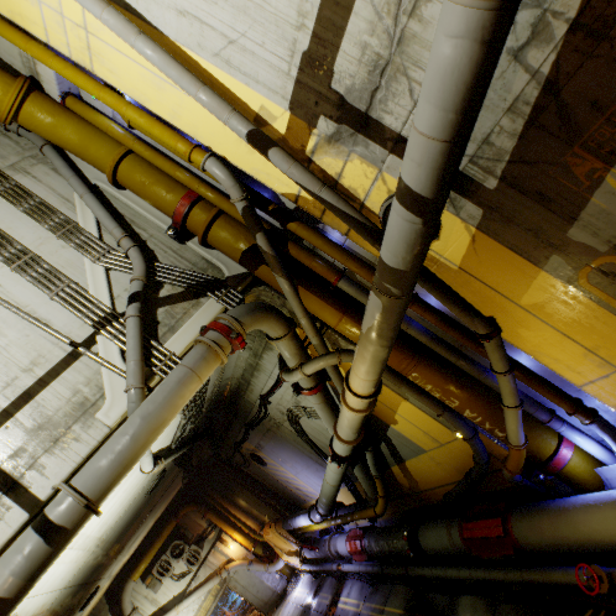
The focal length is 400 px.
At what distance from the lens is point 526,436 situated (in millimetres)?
6456

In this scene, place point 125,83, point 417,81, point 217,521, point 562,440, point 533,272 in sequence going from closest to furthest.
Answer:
point 417,81, point 533,272, point 125,83, point 562,440, point 217,521

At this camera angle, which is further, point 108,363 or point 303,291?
point 303,291

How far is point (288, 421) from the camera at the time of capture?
479 inches

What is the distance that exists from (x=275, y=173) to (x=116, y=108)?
273cm

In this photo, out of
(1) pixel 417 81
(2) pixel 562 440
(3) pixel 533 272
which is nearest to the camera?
(1) pixel 417 81

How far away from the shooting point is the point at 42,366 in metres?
6.12

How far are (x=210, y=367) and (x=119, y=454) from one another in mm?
1672

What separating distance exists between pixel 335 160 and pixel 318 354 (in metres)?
4.08

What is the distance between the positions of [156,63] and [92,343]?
169 inches

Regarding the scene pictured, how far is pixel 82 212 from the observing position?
7537mm

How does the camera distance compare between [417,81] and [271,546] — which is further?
[271,546]

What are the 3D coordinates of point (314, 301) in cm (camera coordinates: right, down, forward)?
(12, -15, 720)

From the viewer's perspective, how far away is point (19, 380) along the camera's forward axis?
5.95 metres

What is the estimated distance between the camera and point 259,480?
62.1ft

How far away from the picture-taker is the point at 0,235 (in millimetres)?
6824

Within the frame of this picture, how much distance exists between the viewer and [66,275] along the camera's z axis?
693cm

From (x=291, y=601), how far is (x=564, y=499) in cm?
1631

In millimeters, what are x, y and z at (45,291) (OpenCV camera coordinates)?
(-4321, -296, 6553)

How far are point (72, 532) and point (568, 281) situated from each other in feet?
21.7

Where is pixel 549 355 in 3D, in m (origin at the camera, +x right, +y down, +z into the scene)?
(3.43, 0.66, 5.65)

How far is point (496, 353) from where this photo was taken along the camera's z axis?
5570mm

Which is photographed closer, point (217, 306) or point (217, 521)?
point (217, 306)
